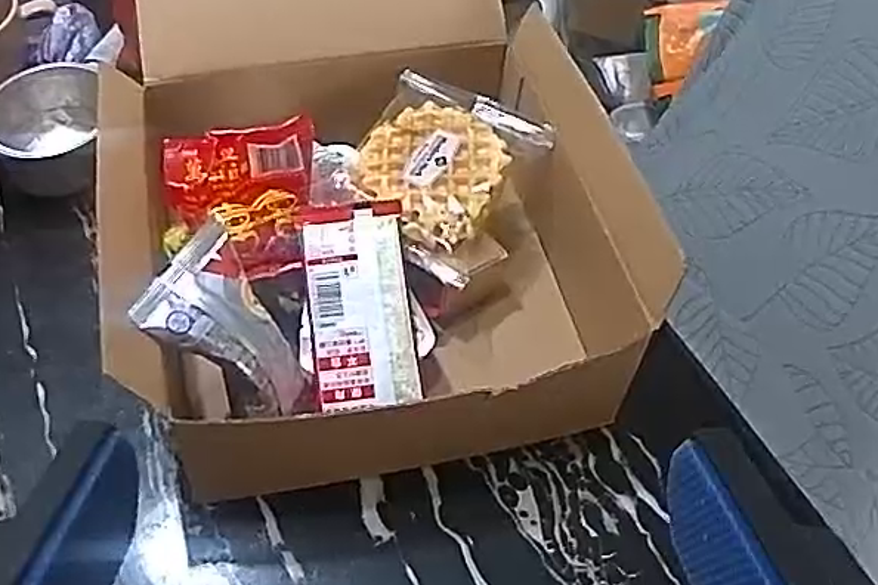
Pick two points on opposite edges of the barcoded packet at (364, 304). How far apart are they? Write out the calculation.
True size ~ 5.2 cm
Opposite edges: (309, 311), (408, 300)
Size in pixels = sqrt((408 - 309)**2 + (311 - 300)**2) = 100 px
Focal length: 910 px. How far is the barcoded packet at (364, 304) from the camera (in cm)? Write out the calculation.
Distance from the camera = focal length * true size / size in pixels = 910 * 5.2 / 100 = 47.3 cm
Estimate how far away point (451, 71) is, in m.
0.58
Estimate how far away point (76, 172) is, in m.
0.55
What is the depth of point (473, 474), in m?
0.46
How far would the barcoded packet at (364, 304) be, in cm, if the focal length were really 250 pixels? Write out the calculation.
Distance from the camera = focal length * true size / size in pixels = 250 * 5.2 / 100 = 13.0 cm
